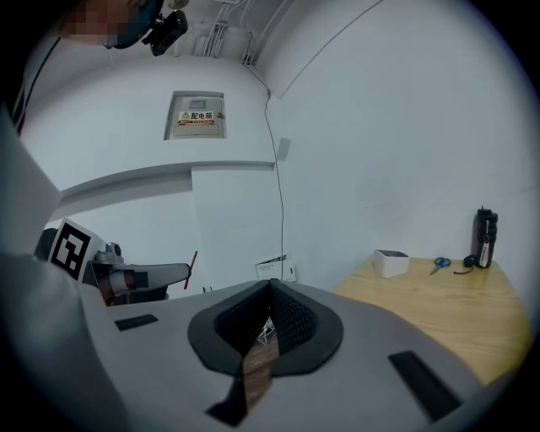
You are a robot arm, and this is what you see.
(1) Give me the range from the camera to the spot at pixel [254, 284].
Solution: 10.1 centimeters
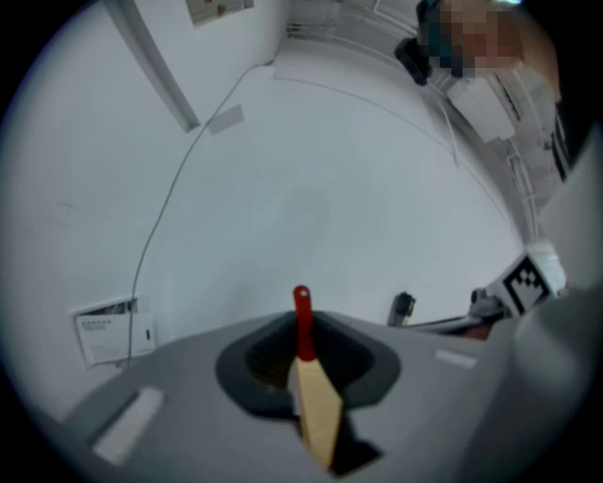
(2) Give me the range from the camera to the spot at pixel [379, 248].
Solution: 61.0 centimeters
